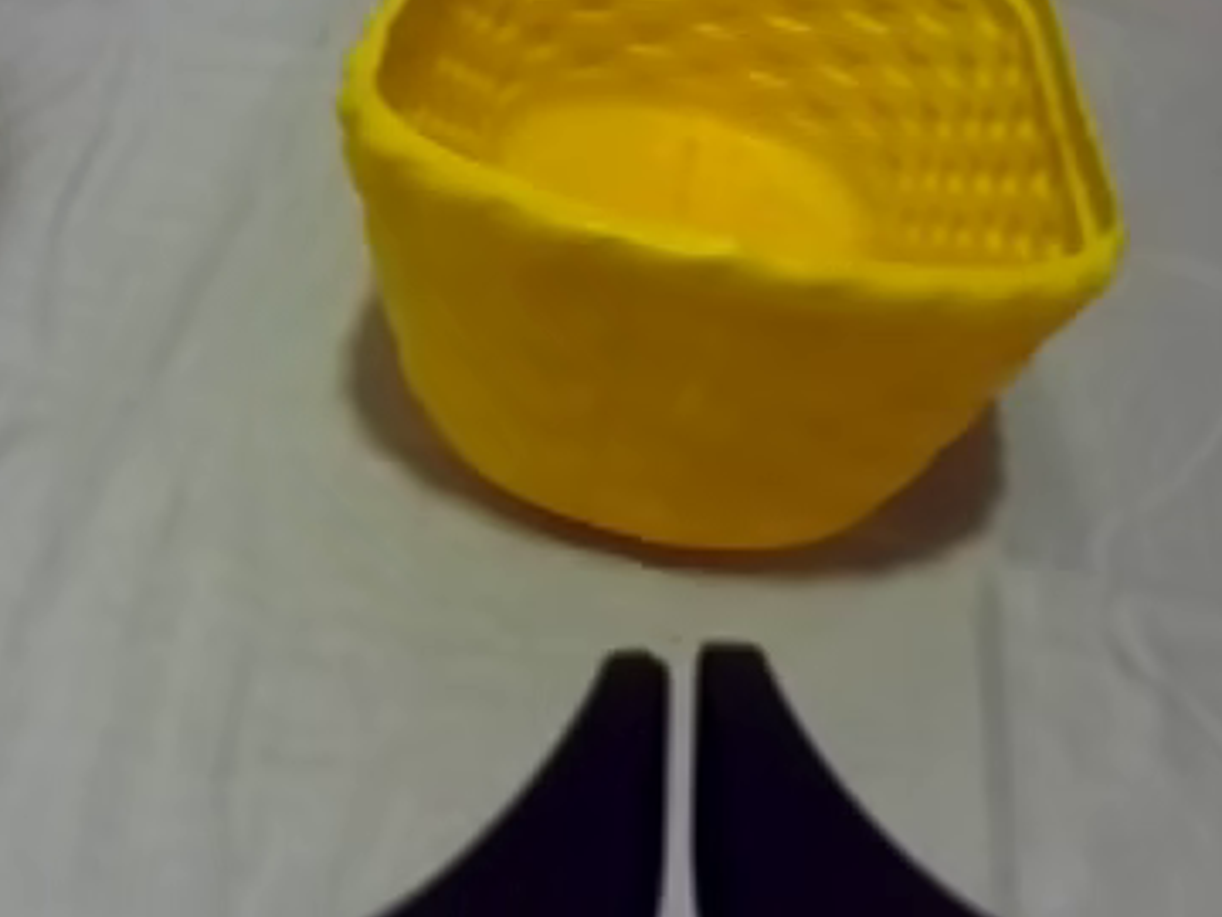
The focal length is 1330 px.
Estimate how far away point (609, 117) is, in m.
0.44
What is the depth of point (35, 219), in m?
0.36
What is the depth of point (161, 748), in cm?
26.2
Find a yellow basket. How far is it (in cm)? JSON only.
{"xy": [724, 154], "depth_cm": 44.4}
